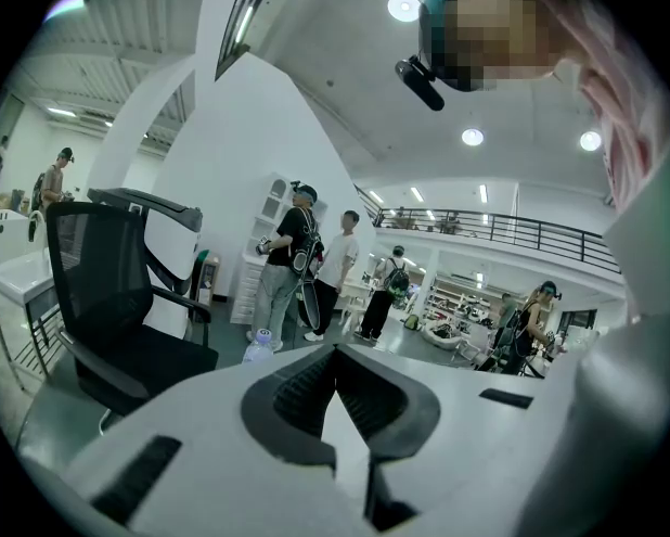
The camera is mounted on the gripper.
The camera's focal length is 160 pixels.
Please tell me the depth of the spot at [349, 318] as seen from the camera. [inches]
Approximately 114.4 in

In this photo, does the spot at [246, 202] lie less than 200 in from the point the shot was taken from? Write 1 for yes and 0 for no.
1

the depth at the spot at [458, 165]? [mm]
Approximately 4115 mm

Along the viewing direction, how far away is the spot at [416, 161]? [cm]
Approximately 498.8 cm

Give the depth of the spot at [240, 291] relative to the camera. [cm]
Approximately 159.9 cm

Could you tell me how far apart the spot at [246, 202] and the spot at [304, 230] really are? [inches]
Approximately 45.9 in

